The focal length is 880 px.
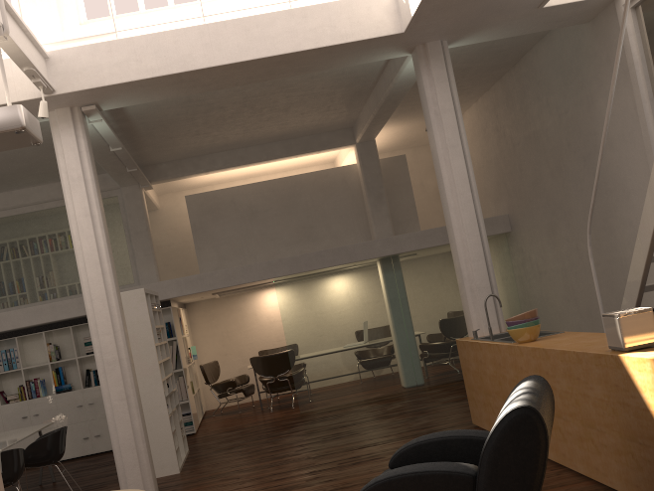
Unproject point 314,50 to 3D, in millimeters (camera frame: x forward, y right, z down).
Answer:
(10768, -154, -2353)

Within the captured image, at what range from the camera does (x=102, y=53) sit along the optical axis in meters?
10.4

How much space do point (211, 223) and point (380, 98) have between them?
16.8 ft

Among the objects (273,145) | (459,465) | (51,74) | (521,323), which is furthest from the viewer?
(273,145)

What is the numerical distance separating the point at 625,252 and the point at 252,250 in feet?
26.3

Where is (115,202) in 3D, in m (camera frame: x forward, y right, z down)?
(17.47, -4.20, -0.86)

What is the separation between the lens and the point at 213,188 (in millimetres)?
21449

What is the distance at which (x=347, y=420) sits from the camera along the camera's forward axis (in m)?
14.5

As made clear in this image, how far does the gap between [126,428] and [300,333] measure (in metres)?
6.54

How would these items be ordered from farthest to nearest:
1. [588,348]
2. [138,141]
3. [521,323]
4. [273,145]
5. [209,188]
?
[209,188] > [273,145] > [138,141] > [521,323] > [588,348]

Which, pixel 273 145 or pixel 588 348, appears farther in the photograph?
pixel 273 145

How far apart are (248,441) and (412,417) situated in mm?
2786

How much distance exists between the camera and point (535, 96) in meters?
14.6

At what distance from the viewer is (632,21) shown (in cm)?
1100

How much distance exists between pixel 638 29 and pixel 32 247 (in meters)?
11.8

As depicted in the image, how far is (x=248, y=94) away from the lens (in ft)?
44.5

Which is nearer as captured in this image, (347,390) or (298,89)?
(298,89)

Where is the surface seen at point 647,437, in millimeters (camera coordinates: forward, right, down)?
(6363, 2309, 1387)

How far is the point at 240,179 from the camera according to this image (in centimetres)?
2141

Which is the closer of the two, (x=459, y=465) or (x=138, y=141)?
(x=459, y=465)

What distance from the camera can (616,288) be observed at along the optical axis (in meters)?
12.8

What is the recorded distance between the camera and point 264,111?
1491 cm

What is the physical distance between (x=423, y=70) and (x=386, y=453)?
16.1 feet
